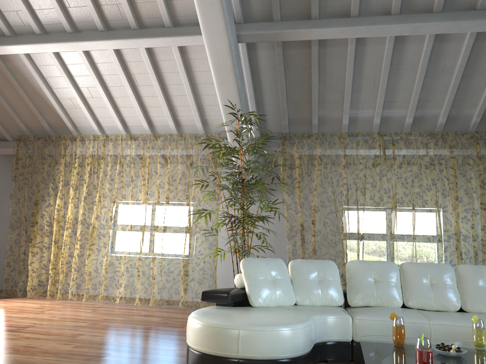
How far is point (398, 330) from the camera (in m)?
2.552
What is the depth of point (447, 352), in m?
2.357
